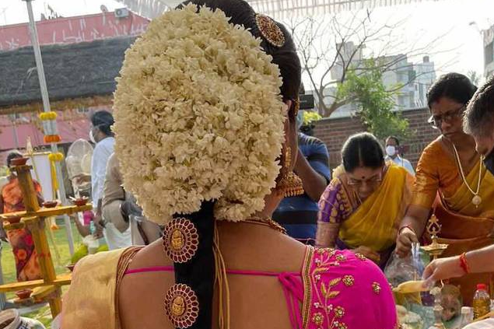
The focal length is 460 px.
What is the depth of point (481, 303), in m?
2.178
